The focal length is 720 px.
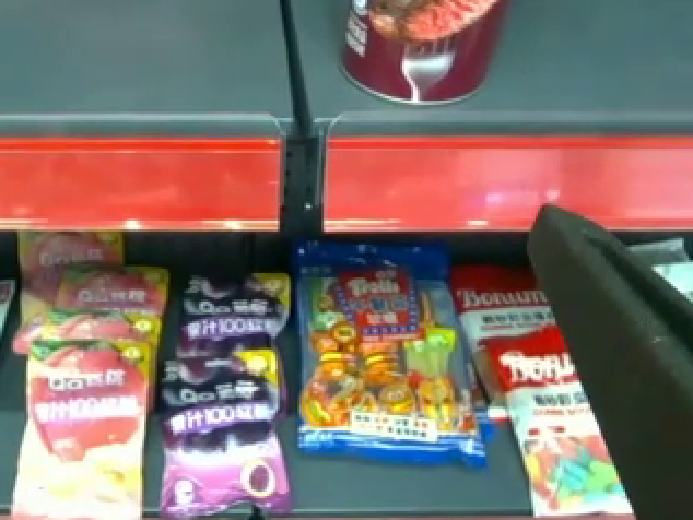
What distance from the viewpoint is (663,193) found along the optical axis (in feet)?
1.065

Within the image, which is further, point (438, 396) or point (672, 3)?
point (438, 396)

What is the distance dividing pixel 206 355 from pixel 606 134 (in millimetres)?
462

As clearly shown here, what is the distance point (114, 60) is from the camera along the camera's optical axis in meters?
0.314

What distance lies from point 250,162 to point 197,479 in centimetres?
39.5

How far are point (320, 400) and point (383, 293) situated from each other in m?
0.138

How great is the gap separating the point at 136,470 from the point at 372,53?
44.1 cm

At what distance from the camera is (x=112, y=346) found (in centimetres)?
64.4

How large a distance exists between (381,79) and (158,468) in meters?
0.432

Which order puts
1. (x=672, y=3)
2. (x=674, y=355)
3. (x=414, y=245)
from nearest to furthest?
(x=674, y=355), (x=672, y=3), (x=414, y=245)

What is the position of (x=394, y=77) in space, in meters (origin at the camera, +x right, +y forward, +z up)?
(0.019, 0.308, 0.076)

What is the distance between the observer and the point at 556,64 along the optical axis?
343mm

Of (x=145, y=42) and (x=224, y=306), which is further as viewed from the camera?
(x=224, y=306)

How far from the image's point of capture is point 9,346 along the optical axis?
2.189ft

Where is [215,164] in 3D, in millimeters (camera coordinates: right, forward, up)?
(-54, 288, 39)

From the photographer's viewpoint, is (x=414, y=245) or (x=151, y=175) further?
(x=414, y=245)

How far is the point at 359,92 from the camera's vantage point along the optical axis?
12.51 inches

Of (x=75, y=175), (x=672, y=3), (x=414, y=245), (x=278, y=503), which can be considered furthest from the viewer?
(x=414, y=245)

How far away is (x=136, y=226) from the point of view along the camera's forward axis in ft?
0.953

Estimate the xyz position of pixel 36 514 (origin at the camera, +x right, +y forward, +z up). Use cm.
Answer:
(-26.2, 56.9, -21.8)

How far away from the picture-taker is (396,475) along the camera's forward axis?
64.3 centimetres

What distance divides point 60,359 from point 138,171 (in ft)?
1.344

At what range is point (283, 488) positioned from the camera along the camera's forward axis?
61.0cm
